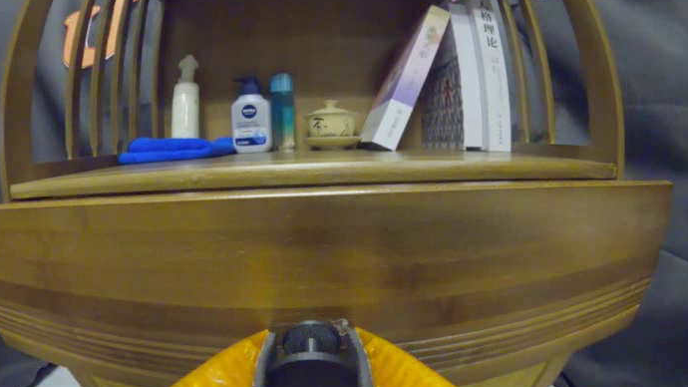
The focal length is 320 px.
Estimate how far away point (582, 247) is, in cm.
13.7
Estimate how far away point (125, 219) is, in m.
0.136
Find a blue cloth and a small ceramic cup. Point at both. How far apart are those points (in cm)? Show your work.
Blue cloth: at (151, 150), depth ≈ 37.7 cm
Small ceramic cup: at (332, 123), depth ≈ 44.0 cm
Gap in the image plane ≈ 24.6 cm
Depth gap = 44.0 − 37.7 = 6.3 cm
Total distance = √(gap in the image plane² + depth gap²) = √(24.6² + 6.3²) = 25.4 cm
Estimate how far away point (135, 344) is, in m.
0.151
